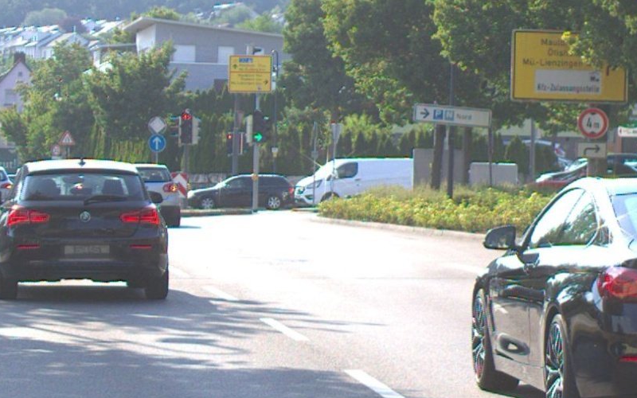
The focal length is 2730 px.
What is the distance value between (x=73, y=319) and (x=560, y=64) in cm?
3044

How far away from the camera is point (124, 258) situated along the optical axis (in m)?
26.7

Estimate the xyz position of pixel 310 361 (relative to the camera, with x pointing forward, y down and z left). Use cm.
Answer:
(1968, 116, 6)

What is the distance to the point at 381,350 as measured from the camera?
21.0 m

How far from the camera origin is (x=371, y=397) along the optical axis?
17031mm

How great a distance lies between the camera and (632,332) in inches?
528

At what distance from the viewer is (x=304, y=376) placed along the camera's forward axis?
18609 mm

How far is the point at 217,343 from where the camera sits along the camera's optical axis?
2147cm

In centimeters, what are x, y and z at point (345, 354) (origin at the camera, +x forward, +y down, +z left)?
(2061, 116, -21)

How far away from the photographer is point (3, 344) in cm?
2119

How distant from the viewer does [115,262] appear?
27.1 m

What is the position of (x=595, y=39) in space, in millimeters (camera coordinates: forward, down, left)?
(54035, -3138, -5482)

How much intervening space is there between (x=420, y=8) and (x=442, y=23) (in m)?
0.71

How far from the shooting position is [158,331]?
2301cm
